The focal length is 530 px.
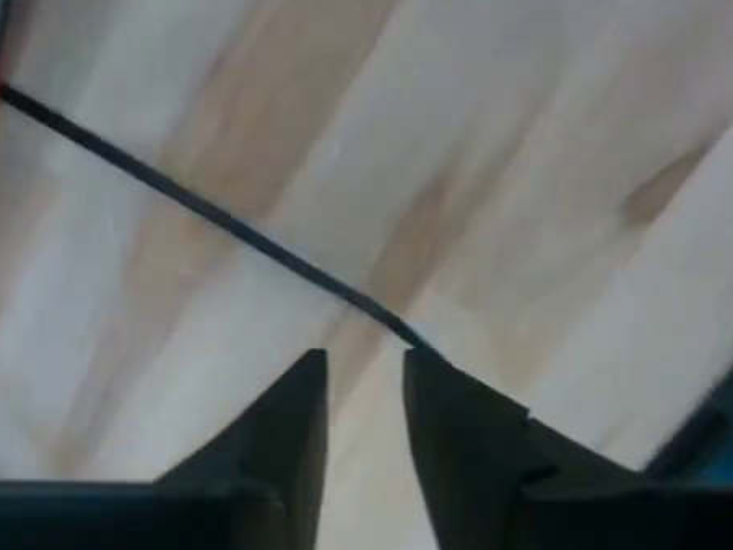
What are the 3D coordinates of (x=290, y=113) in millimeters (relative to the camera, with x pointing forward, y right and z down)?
(116, -17, -36)

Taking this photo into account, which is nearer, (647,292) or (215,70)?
(215,70)

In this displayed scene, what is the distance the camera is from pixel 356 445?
148mm

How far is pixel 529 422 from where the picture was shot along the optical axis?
75 millimetres

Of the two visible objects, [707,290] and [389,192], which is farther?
[707,290]

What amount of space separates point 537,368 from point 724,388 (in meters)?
0.060

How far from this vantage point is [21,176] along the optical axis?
10.8 cm

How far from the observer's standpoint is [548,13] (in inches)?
4.75

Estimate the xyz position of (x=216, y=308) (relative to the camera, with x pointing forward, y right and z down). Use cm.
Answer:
(12.7, -3.7, 0.8)

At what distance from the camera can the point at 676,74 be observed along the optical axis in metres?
0.131

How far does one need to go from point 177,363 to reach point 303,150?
0.202 ft

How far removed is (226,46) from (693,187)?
0.120 meters

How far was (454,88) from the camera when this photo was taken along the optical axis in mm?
122

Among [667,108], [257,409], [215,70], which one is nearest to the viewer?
[257,409]

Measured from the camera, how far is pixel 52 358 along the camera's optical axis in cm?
12.2

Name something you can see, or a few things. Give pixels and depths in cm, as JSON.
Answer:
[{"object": "ziptie", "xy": [195, 210], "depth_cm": 11.8}]

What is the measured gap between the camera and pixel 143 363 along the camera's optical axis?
0.419ft

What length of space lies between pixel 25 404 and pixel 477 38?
140 millimetres
